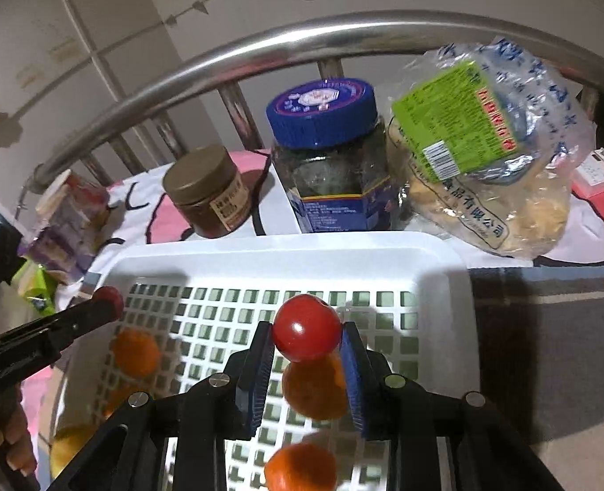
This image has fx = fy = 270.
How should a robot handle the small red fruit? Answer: Grip it gently to avoid crushing it.
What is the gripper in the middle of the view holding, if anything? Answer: It is holding a small, round red fruit that looks like a cherry tomato.
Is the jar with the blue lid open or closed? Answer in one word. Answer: Closed
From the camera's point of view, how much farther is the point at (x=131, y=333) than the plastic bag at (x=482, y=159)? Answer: about 2.7 cm
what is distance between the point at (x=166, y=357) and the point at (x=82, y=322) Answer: about 7.2 cm
